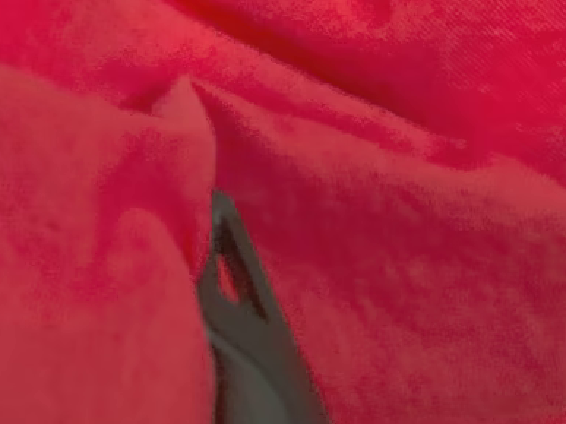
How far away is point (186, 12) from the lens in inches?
4.40

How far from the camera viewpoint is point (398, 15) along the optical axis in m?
0.111

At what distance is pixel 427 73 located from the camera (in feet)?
0.364

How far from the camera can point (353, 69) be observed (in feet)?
0.374

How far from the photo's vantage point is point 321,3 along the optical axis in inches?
4.45
